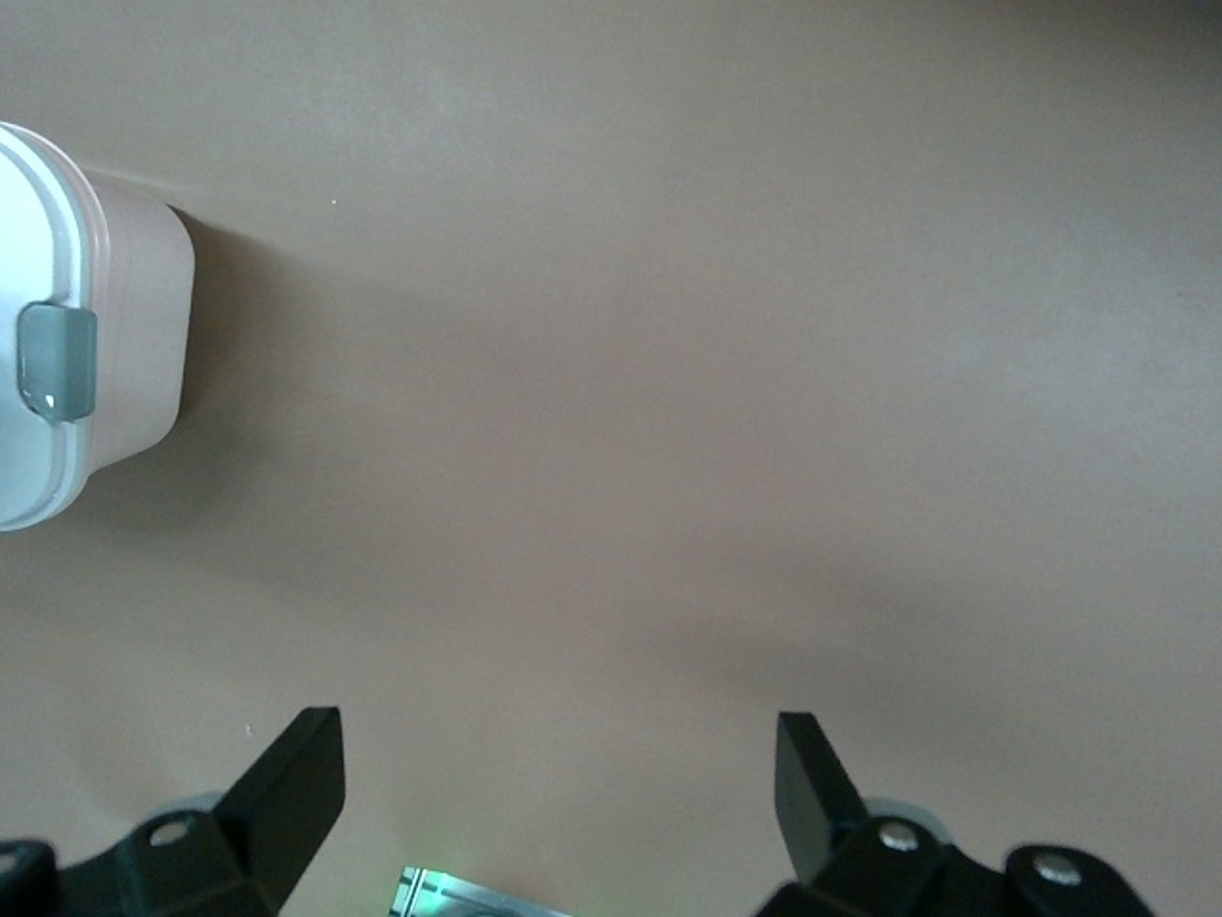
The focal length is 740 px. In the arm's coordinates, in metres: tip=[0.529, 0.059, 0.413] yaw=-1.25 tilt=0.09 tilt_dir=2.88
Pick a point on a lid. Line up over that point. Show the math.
Lid: at (48, 325)
Spot straight below the gripper: (621, 437)
Gap right in the image ~ -0.315 m
Gap up in the image ~ 0.093 m
Image right, in the arm's axes = (cos(yaw), sin(yaw)) = (cos(-1.25), sin(-1.25)) = (0.315, -0.949)
Image up, in the arm's axes = (-sin(yaw), cos(yaw)) = (0.949, 0.315)
Move = gap right * image right + gap up * image up = -0.315 * (0.315, -0.949) + 0.093 * (0.949, 0.315) = (-0.011, 0.328) m
Goal = tip + move = (0.529, 0.059) + (-0.011, 0.328) = (0.518, 0.387) m
Length of the move = sqrt((-0.011)**2 + 0.328**2) = 0.328 m
Already lined up (within 0.02 m)? 0.328 >= 0.02, so no
